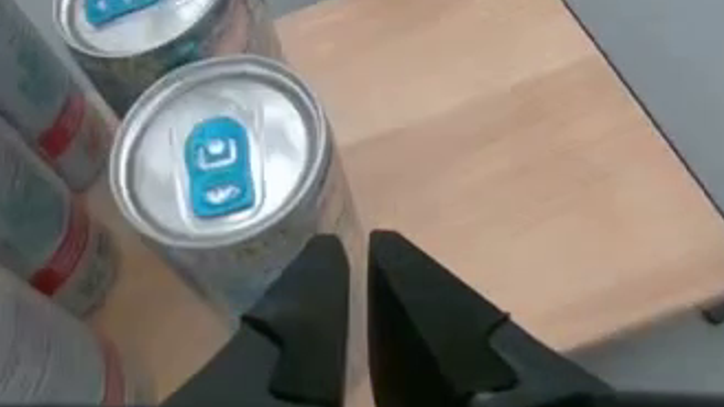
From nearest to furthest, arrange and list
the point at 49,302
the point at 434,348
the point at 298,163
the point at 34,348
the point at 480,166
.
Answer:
1. the point at 434,348
2. the point at 298,163
3. the point at 34,348
4. the point at 49,302
5. the point at 480,166

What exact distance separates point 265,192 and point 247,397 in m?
0.099

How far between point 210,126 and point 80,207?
131mm

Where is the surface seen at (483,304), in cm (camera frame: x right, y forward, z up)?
(1.3, 8.2, -1.1)

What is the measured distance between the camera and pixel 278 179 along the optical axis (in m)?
0.157

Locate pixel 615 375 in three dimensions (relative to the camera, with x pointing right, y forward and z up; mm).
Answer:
(98, 302, -67)

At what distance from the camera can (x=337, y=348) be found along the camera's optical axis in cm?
7.0

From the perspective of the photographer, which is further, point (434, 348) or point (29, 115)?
point (29, 115)

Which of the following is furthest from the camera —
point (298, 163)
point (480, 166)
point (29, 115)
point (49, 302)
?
point (480, 166)

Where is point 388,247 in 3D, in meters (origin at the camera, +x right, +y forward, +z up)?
(0.003, 0.099, -0.006)

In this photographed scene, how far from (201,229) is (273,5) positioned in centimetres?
28.0

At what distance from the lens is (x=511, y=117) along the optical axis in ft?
1.017

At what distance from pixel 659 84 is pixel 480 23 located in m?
0.095

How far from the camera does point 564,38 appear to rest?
32.6cm

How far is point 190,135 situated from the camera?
164 millimetres

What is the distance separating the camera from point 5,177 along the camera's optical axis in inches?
8.59

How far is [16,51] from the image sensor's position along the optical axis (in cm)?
25.1

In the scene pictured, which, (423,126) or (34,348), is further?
(423,126)

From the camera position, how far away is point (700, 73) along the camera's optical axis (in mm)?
361

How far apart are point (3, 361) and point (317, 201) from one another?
0.091 m

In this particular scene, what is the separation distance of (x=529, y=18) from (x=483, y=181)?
8.9 cm

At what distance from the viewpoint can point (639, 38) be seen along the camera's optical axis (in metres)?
0.374

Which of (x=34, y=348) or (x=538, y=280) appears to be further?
(x=538, y=280)
